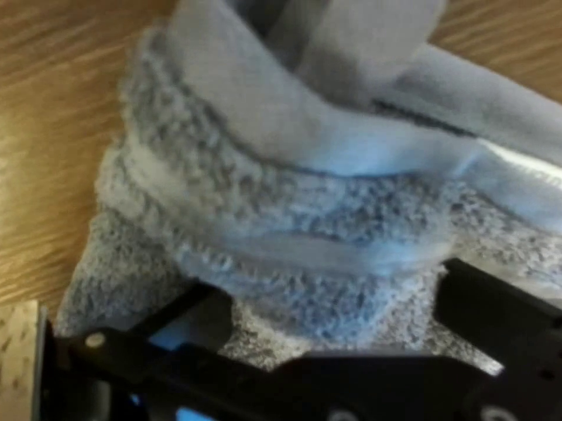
(1) How far is point (397, 151) from where the picture was taken (cm)? No need to be exact.
Solution: 12
(2) What's the as-the-crow-flies distance from point (430, 389) to point (249, 393) (cm)? No need to be exact.
Solution: 4
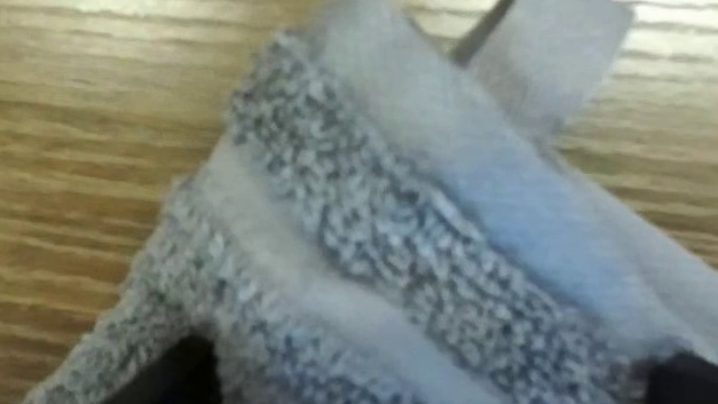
(3) How far is point (659, 303) from where the picture was taken (cm)? No need to be exact.
Solution: 14
(4) What's the as-the-crow-flies distance from point (328, 104) to point (180, 298) (cm)? No need to be exact.
Solution: 4
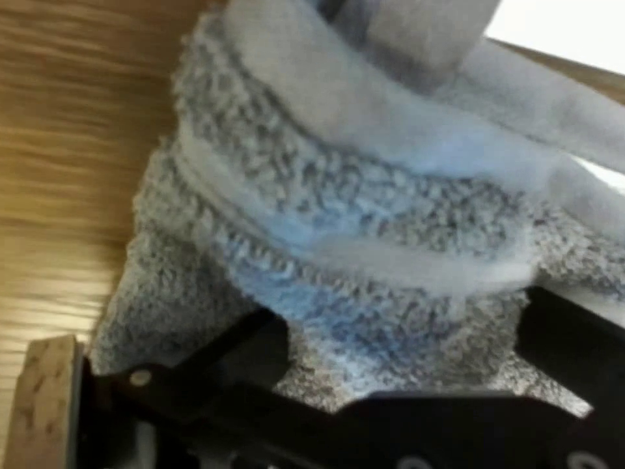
(5) How far is point (16, 206) from where the picture was taken (cm)? No need to be exact.
Solution: 11
(6) What's the as-the-crow-flies distance from point (138, 221) to point (16, 206) (cm)? No need to be exact.
Solution: 3
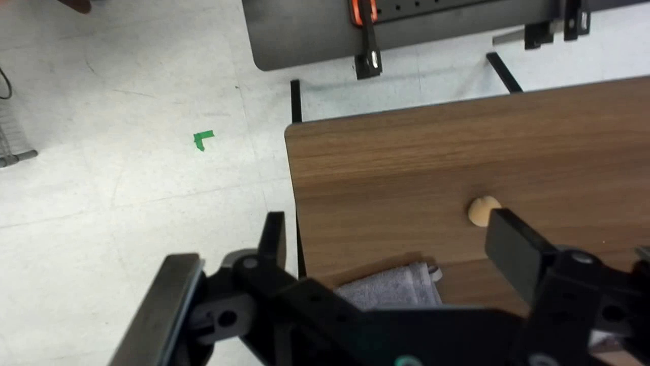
(7) How far is point (202, 197) from where the picture was taken (cm)? No need to be exact.
Solution: 147
(8) What's the as-the-crow-flies distance from point (435, 85) to point (307, 299) (cm)? No need to be exact.
Solution: 132
